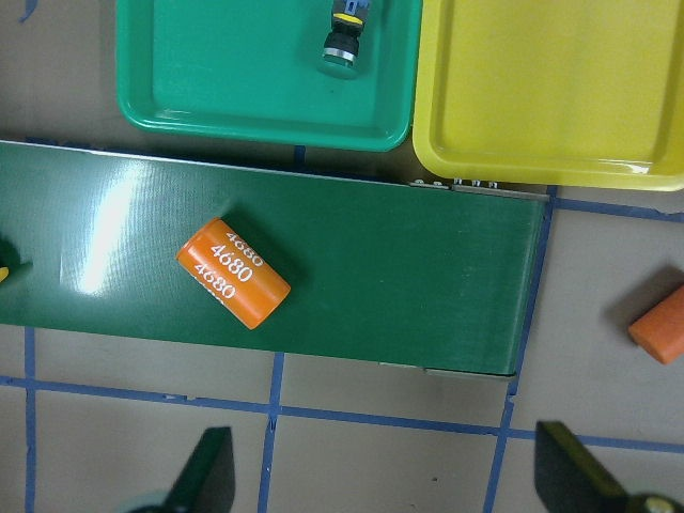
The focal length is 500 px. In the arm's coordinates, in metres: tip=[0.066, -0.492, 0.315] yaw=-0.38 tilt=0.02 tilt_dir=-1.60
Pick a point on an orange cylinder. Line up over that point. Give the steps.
Orange cylinder: pixel (217, 257)
Going straight down, the gripper lands at: (357, 286)
Offset right in the image ≈ -0.108 m
Offset up in the image ≈ 0.030 m
Image right, in the arm's axes = (cos(yaw), sin(yaw)) = (cos(-0.38), sin(-0.38)) = (0.929, -0.371)
Image up, in the arm's axes = (-sin(yaw), cos(yaw)) = (0.371, 0.929)
Move = offset right × image right + offset up × image up = -0.108 × (0.929, -0.371) + 0.030 × (0.371, 0.929) = (-0.089, 0.068) m
New position = tip + move = (0.066, -0.492) + (-0.089, 0.068) = (-0.023, -0.424) m
Distance to move = √((-0.089)² + 0.068²) = 0.112 m
Lined up already (within 0.02 m)? 0.112 ≥ 0.02, so no
